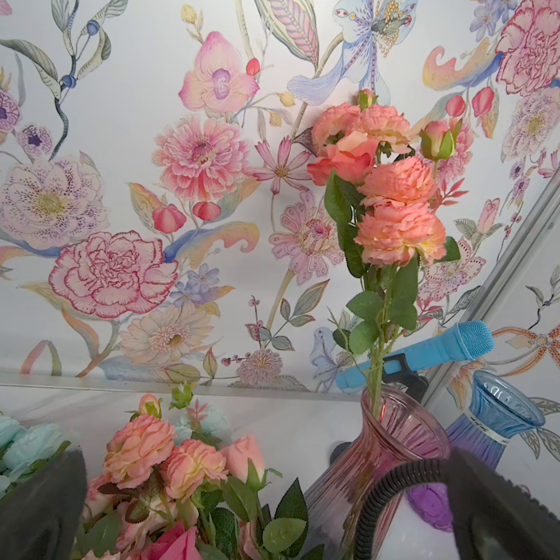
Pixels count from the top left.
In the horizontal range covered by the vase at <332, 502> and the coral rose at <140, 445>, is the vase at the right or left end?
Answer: right
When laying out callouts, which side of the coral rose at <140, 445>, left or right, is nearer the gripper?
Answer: right
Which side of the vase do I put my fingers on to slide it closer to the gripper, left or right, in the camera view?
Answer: right
